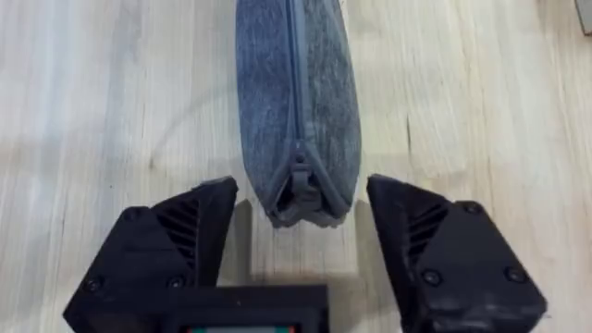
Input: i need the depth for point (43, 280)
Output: About 24.7 centimeters
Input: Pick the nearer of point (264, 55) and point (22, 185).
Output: Point (264, 55)
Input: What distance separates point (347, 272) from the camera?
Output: About 25.7 centimeters
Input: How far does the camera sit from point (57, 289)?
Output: About 24.6 centimeters
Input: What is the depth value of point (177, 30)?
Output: About 29.5 centimeters
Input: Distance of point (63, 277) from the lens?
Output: About 24.8 centimeters
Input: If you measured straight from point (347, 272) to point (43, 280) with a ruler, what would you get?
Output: About 22.4 centimeters
